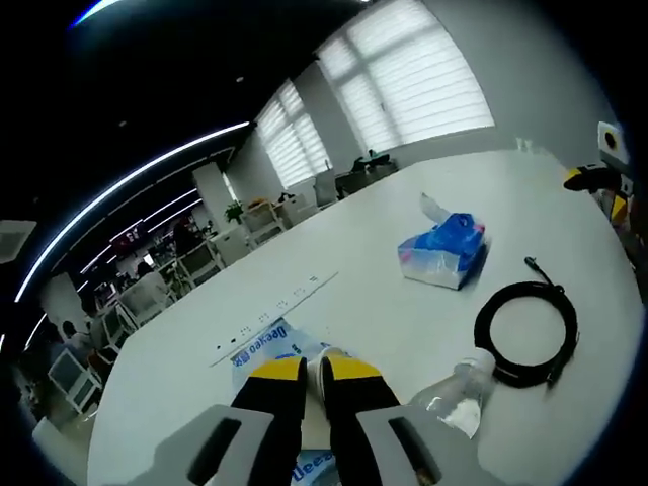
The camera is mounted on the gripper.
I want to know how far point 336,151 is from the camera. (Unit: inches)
108.3 in
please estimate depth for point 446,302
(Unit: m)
0.232 m
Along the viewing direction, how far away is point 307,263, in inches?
21.1 in
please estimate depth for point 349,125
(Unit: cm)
233.2 cm
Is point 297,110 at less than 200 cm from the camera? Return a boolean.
False
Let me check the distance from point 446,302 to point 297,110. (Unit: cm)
356.1 cm
